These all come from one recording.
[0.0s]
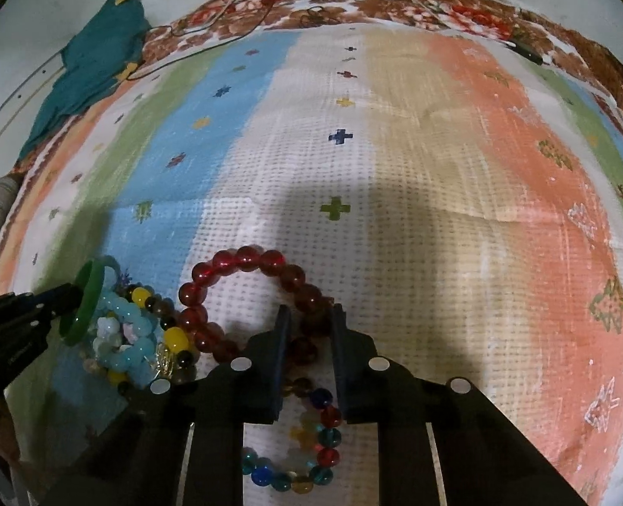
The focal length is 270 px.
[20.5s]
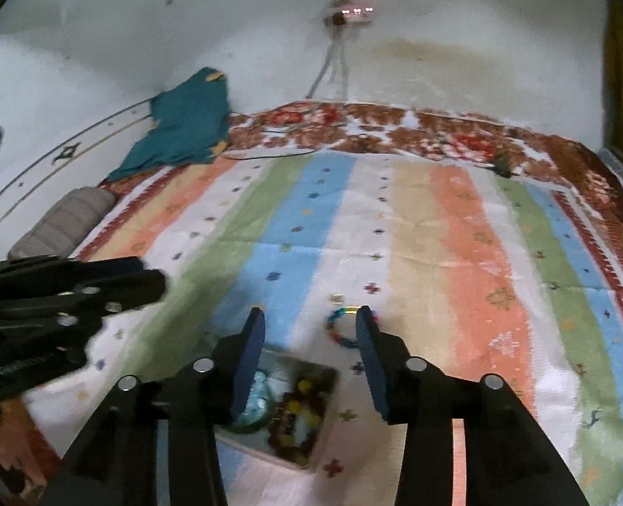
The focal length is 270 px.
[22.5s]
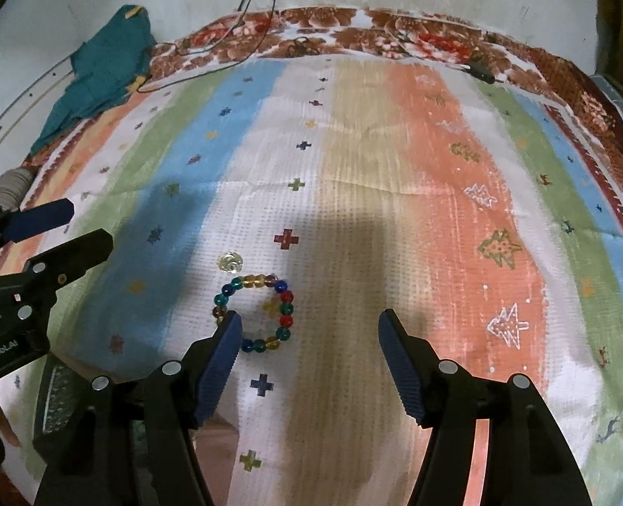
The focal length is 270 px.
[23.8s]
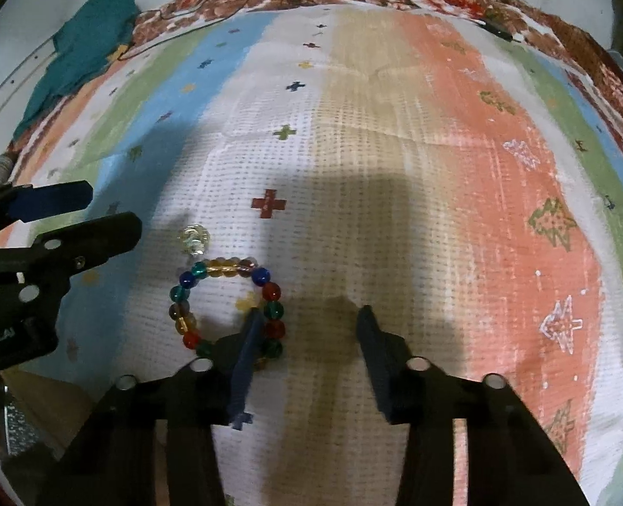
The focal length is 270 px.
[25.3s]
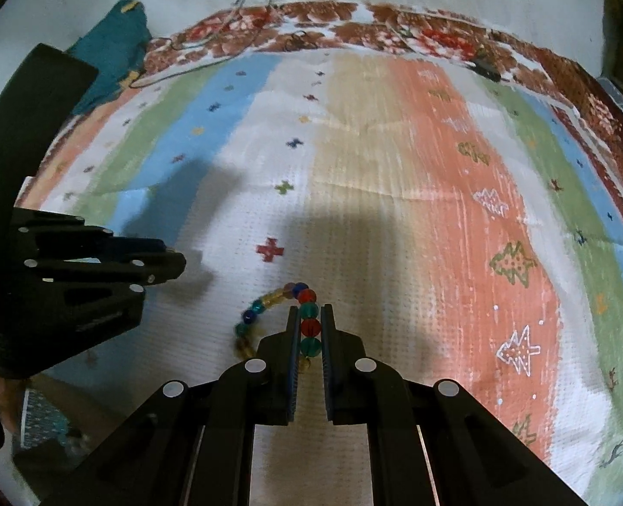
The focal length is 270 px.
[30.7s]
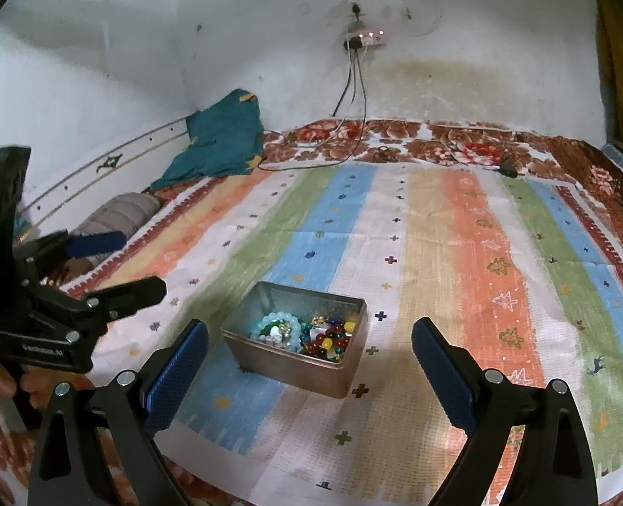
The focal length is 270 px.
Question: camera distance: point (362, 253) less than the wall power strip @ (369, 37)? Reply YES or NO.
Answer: YES

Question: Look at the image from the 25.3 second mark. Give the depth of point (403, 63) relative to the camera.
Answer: about 381 mm

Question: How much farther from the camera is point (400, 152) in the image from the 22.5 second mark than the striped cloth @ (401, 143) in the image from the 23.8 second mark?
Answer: 107 mm

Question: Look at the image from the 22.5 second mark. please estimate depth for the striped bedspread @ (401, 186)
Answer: about 237 mm

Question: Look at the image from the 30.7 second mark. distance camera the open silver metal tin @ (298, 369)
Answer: about 246 mm

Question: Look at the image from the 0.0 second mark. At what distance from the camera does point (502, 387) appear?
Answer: about 88 mm

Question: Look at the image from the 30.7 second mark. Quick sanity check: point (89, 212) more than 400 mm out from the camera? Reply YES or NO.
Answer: YES

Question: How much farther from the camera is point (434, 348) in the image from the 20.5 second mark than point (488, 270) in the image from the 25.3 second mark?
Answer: 104 mm

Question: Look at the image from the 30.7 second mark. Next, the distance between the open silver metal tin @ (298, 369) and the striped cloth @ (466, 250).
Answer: about 346 mm

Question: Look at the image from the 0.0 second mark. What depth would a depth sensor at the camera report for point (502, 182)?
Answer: about 138 mm

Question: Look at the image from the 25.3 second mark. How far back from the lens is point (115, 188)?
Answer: about 253 mm

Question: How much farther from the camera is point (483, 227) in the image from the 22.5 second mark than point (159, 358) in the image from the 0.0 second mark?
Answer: 89 mm

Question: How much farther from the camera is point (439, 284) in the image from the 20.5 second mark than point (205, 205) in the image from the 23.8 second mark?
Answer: 183 mm

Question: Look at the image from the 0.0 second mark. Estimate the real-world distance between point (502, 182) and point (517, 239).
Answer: about 45 mm

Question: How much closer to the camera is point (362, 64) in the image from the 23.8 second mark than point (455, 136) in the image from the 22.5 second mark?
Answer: 67 mm

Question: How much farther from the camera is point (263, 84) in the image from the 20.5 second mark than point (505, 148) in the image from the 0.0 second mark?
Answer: 780 mm

